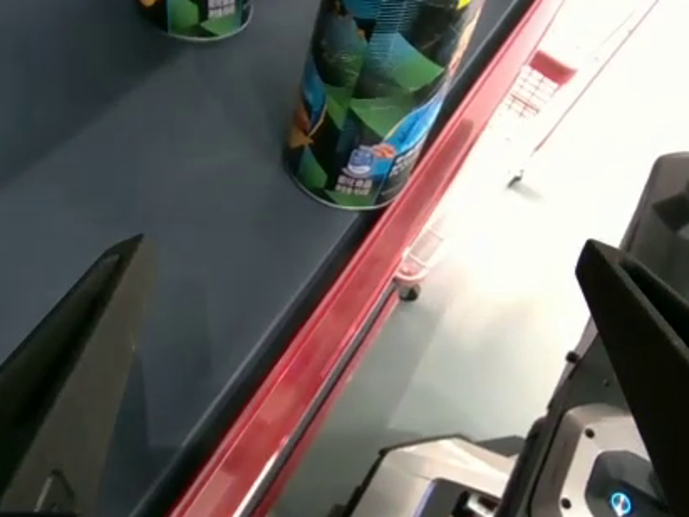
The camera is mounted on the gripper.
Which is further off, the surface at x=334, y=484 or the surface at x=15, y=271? The surface at x=334, y=484.
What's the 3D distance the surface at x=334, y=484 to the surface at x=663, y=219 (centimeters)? Approx. 76.8 centimetres.
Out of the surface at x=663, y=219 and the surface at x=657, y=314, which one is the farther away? The surface at x=663, y=219.
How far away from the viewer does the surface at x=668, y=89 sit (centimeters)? Approx. 186.8 centimetres.
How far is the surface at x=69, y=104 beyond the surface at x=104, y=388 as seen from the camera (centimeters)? Approx. 17.5 centimetres.
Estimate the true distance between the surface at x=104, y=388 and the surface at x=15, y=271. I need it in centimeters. Approx. 15.8 centimetres.
